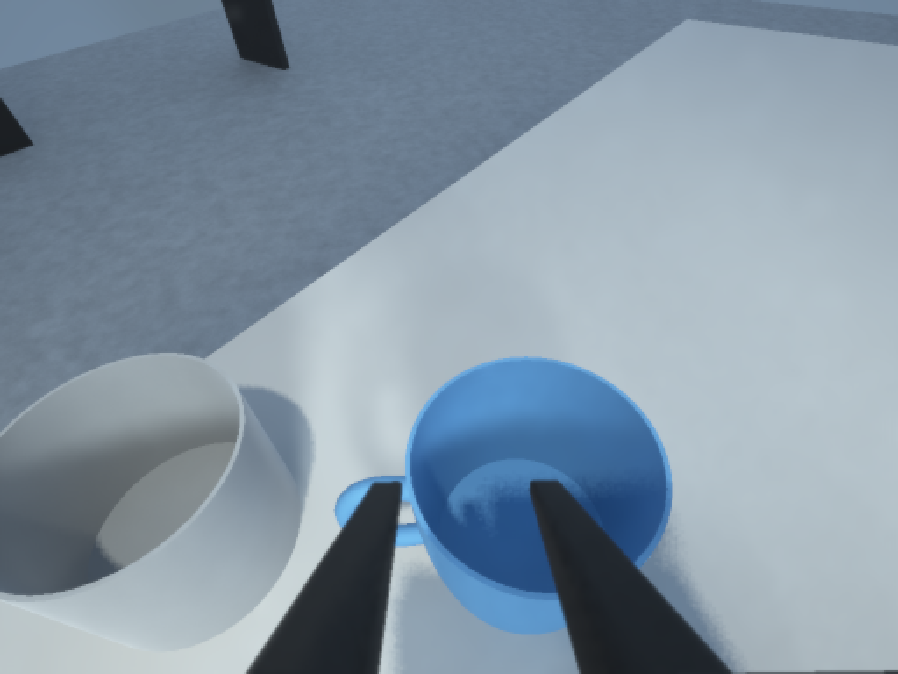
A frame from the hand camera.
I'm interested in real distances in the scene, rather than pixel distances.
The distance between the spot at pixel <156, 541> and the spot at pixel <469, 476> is 16.3cm.
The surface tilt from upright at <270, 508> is 0°.
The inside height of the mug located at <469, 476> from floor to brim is 7.9cm.
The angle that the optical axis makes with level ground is 47°.
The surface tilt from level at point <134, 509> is 0°.
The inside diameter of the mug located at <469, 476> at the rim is 9.4cm.
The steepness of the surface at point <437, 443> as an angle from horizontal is 87°.
